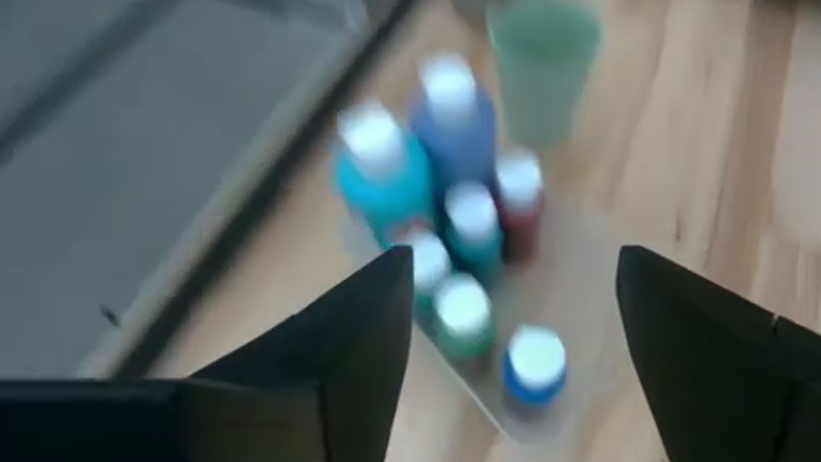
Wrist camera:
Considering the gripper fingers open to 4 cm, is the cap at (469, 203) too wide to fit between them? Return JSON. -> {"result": false}
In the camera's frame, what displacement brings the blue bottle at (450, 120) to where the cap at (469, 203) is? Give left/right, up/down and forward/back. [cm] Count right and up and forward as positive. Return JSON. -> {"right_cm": 1.0, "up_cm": -4.5, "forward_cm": 2.3}
